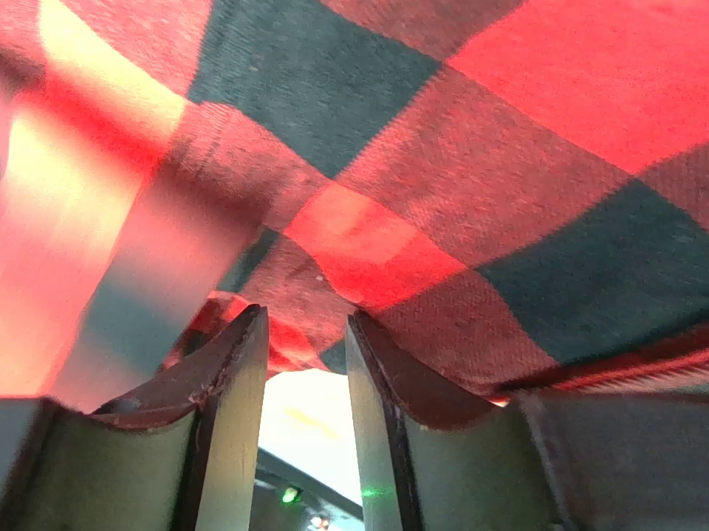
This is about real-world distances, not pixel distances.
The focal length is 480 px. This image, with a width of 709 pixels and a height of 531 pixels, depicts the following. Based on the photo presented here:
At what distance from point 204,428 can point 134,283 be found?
0.284 ft

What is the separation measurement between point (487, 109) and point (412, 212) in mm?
30

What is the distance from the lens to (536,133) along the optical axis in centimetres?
8.6

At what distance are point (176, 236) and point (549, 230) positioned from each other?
0.092 m

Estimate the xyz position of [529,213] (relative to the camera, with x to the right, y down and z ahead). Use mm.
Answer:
(34, -10, 98)

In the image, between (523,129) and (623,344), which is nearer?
(523,129)

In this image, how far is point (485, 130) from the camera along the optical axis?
8.8cm

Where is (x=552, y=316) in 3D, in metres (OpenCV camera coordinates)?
(0.045, 0.012, 0.114)

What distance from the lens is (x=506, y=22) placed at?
0.075 m

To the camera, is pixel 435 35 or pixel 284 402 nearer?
pixel 435 35

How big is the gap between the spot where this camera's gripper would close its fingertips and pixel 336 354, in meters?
0.024

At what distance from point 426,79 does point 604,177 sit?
0.036 m

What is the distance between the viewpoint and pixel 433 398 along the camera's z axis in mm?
79

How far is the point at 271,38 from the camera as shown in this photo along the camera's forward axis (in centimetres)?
8.6

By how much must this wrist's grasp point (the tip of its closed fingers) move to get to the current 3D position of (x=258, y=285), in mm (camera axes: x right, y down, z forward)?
(-16, -10, 4)

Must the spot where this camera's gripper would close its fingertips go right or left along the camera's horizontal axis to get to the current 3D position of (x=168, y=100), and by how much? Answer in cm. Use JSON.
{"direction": "left", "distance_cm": 2.8}

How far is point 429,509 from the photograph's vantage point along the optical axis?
0.185 ft

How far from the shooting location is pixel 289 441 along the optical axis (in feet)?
1.029

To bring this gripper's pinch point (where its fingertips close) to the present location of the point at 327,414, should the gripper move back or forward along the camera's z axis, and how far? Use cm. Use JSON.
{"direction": "forward", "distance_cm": 10.0}

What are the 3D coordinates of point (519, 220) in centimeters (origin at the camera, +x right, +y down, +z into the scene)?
(3.3, -0.9, 10.0)

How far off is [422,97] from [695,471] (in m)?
0.070

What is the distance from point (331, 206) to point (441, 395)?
5.5 cm

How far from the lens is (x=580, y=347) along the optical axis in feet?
0.377

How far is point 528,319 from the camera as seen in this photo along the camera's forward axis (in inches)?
4.64

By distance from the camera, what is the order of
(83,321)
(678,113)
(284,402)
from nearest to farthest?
(678,113) → (83,321) → (284,402)

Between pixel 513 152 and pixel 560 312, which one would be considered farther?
pixel 560 312

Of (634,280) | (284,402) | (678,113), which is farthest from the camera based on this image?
(284,402)
